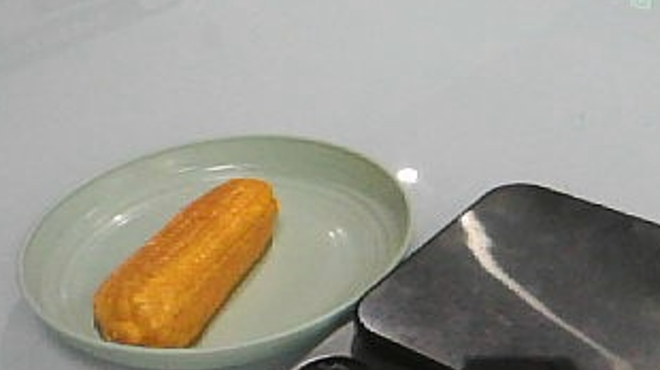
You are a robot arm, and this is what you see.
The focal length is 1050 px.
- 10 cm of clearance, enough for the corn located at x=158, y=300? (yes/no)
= Yes.
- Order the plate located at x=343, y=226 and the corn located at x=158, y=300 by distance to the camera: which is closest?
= corn
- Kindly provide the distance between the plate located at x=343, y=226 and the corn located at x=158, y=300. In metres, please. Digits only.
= 0.132
